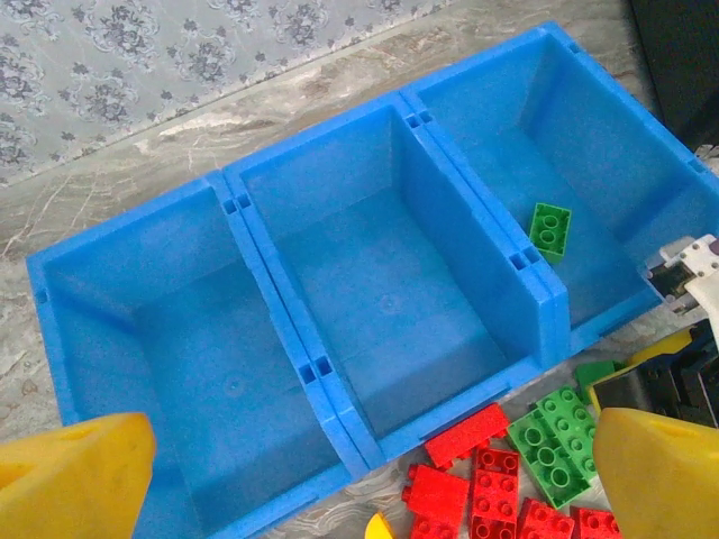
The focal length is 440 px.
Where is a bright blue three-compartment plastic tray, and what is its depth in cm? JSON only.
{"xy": [283, 337], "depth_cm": 27.8}
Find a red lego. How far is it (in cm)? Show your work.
Location: (473, 432)
Endpoints: (430, 459), (504, 415)
Apparent size = √((504 - 430)² + (459 - 415)²) = 86 px
True size ≈ 6.4 cm
Distance from the camera = focal length × true size / apparent size = 440 × 6.4 / 86 = 32.7 cm
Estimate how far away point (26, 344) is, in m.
0.408
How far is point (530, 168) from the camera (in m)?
0.443
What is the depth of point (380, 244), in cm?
41.9
